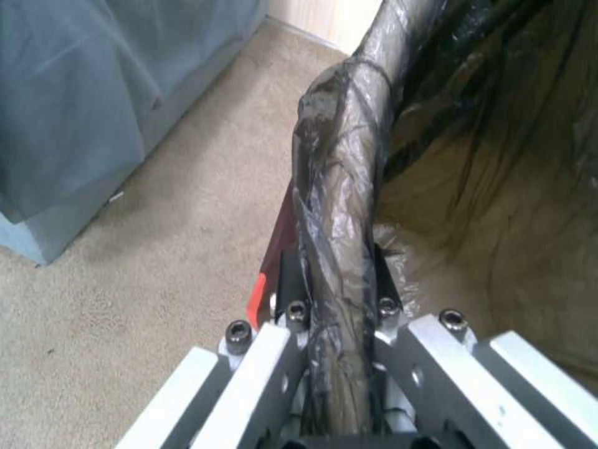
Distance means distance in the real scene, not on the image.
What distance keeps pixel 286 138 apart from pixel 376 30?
528 mm

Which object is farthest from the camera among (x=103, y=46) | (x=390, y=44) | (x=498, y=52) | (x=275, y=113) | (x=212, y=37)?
(x=275, y=113)

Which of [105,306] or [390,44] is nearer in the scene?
[390,44]

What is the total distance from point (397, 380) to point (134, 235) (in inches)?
18.13

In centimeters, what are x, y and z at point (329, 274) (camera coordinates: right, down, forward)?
(1.0, 1.1, 10.2)

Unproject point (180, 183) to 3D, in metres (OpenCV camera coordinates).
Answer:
(-0.200, -0.059, 0.523)

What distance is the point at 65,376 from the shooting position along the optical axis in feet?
1.173

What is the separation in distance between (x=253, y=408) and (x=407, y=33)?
0.127 m

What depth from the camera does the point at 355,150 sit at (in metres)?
0.115

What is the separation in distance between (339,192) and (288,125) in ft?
1.929

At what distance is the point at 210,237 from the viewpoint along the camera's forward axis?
48.7cm

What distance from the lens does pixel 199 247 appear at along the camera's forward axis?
476 millimetres

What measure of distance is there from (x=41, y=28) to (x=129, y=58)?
0.237ft

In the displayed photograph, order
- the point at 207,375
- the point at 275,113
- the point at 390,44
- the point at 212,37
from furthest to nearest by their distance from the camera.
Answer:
the point at 275,113 → the point at 212,37 → the point at 390,44 → the point at 207,375

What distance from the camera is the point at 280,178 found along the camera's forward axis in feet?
1.933

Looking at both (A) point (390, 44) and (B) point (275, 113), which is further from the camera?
(B) point (275, 113)

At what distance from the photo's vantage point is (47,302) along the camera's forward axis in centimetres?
39.3

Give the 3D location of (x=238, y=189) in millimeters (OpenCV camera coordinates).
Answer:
(-105, -52, 548)

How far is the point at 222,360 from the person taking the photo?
9.1 cm

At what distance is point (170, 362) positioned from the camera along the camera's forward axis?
1.262 feet

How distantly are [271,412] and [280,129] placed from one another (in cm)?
61.2

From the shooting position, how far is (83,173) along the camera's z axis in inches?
11.71

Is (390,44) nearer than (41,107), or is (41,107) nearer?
(390,44)
